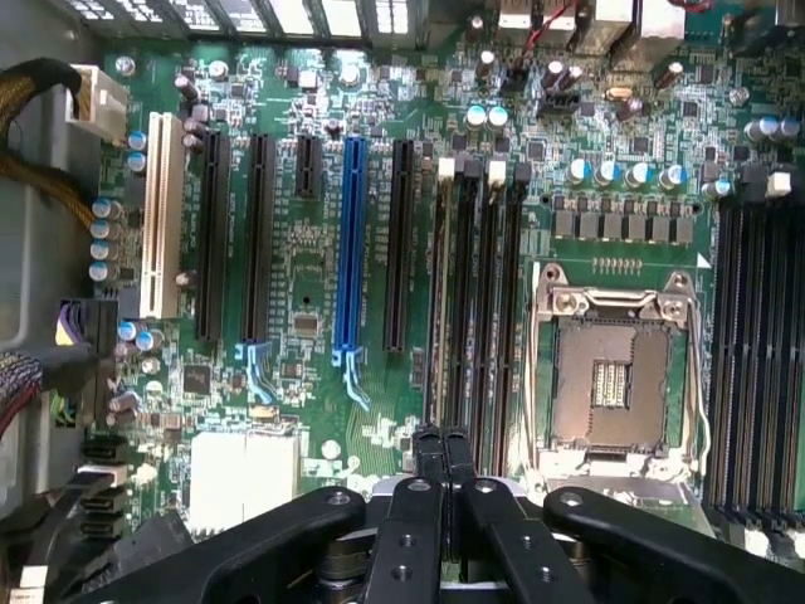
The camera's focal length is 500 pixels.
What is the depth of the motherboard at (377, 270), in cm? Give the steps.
Real span ≈ 27.2 cm
Endpoints: (91, 273), (721, 268)
Span in the image = √((721 − 91)² + (273 − 268)²) = 630 px
Depth = focal length × real span ÷ span in the image = 500 × 27.2 ÷ 630 = 21.6 cm
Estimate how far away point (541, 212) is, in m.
0.215
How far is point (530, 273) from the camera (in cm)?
21.6
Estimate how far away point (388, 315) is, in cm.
21.3
